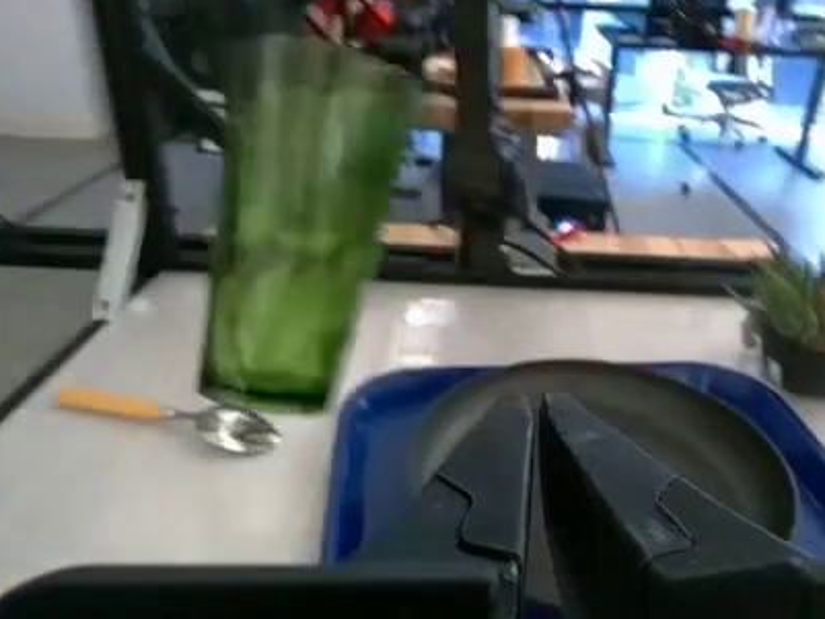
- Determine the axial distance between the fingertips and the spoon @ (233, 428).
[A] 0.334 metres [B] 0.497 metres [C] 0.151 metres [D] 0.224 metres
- A
